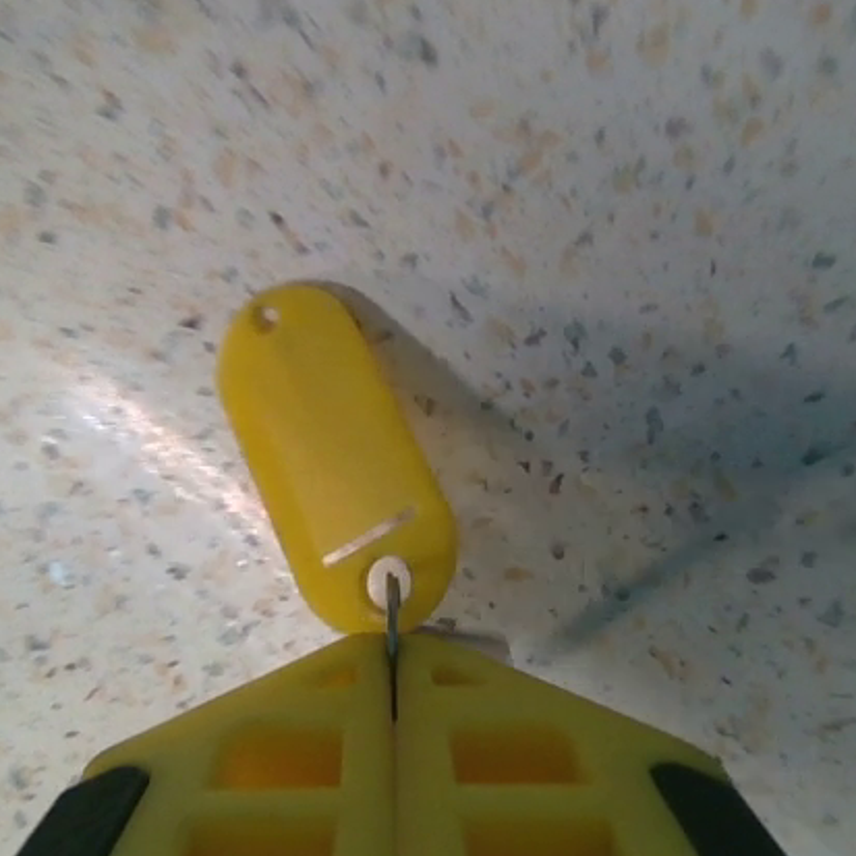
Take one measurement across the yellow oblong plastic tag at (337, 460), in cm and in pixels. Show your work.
True size ≈ 2.1 cm
Edge pixels: (261, 497), (407, 428)
Apparent size = √((407 − 261)² + (497 − 428)²) = 161 px
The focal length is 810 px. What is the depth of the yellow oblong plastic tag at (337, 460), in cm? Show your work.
Distance from the camera = focal length × true size ÷ apparent size = 810 × 2.1 ÷ 161 = 10.6 cm
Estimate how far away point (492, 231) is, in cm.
10.5
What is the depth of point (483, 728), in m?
0.071
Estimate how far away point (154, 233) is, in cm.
11.6
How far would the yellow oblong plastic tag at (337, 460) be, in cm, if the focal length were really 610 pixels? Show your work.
Distance from the camera = focal length × true size ÷ apparent size = 610 × 2.1 ÷ 161 = 8.0 cm
